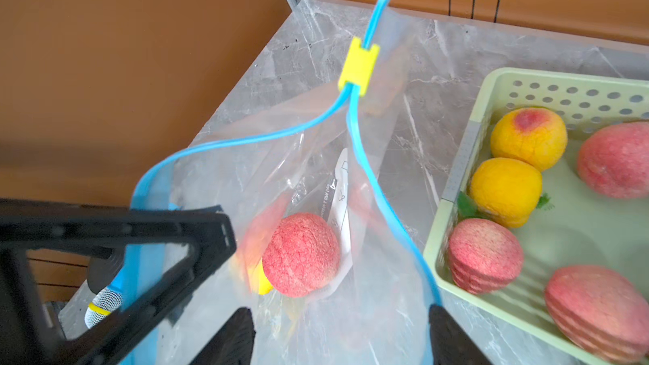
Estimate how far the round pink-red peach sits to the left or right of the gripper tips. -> 3.6 cm left
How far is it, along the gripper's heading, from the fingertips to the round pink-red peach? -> 12.0 cm
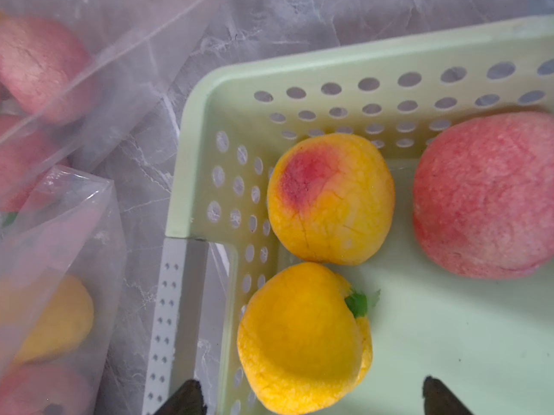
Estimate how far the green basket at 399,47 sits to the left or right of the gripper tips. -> 2.9 cm right
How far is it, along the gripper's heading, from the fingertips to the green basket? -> 5.1 cm
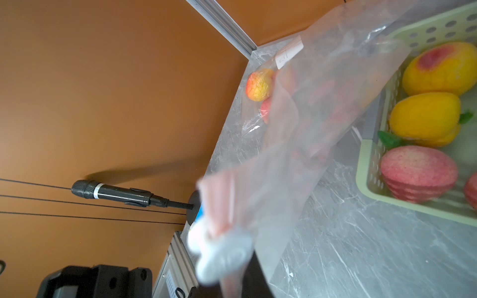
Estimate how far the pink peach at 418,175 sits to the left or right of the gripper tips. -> 19.8 cm right
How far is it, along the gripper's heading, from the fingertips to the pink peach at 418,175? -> 8.7 cm
